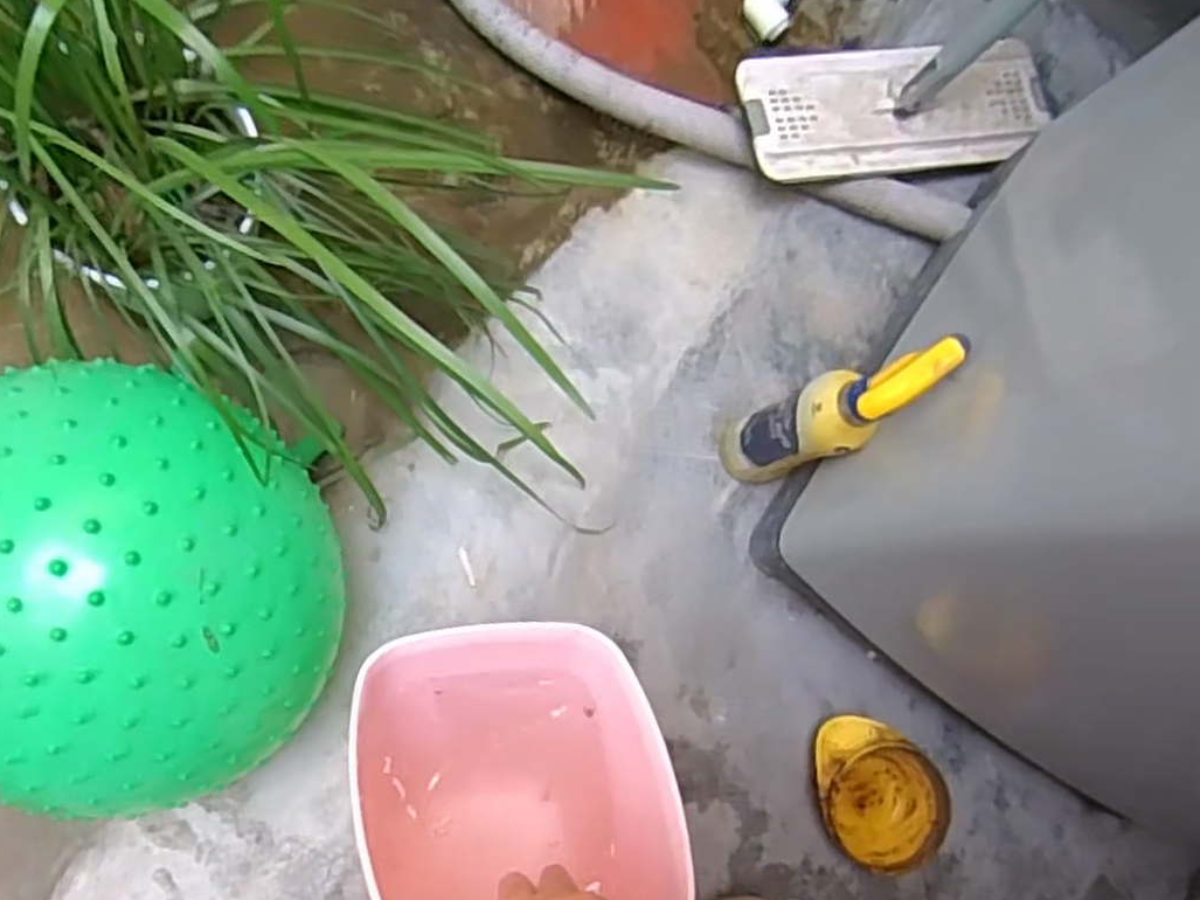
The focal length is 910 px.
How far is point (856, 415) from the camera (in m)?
0.720
